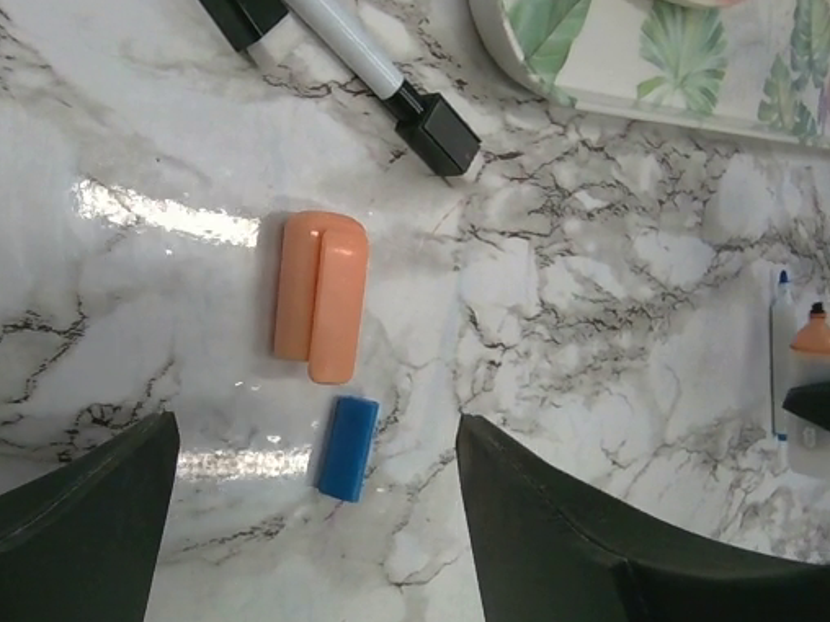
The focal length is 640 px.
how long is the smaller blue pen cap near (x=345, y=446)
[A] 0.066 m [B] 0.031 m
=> [B]
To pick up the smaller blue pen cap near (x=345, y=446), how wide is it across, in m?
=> 0.016 m
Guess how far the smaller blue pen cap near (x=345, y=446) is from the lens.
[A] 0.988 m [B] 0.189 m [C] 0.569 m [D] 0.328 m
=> [B]
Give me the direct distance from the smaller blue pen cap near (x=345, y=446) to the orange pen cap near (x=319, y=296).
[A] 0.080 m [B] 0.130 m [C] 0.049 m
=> [C]
